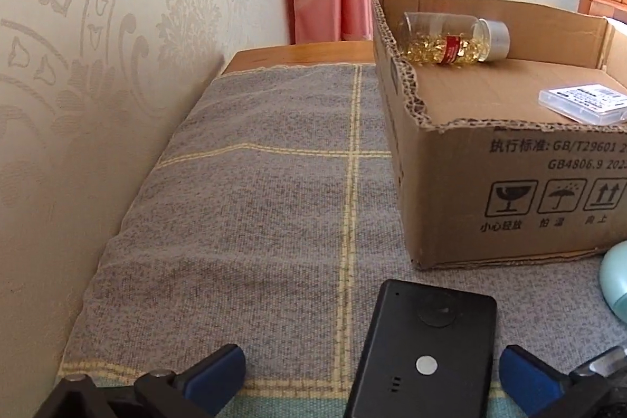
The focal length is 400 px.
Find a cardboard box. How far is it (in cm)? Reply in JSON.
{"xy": [501, 180], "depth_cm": 14.0}
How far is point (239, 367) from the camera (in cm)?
13.0
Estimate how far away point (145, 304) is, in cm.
16.6
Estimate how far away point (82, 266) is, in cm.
17.3
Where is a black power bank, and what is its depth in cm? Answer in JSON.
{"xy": [422, 380], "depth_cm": 13.9}
